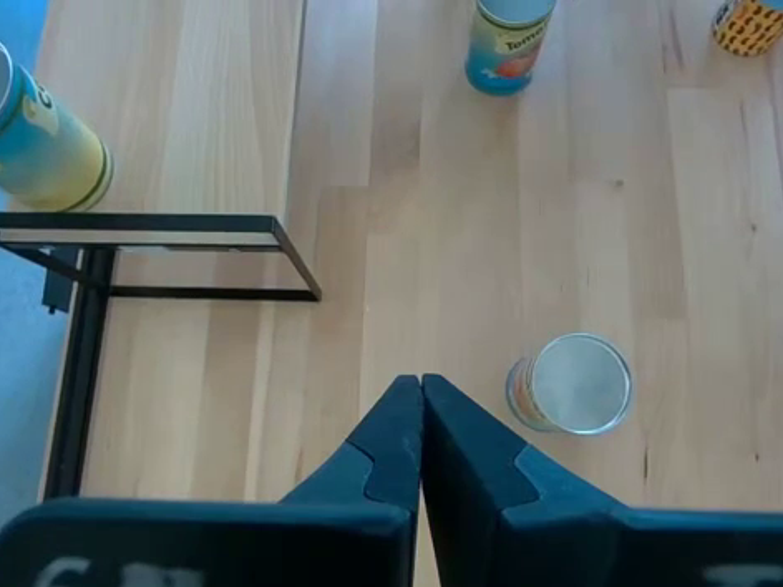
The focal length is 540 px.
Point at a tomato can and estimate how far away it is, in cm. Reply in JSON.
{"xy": [496, 33], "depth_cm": 44.5}
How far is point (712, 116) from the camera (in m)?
0.503
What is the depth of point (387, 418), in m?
0.082
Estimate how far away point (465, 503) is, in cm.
7.2
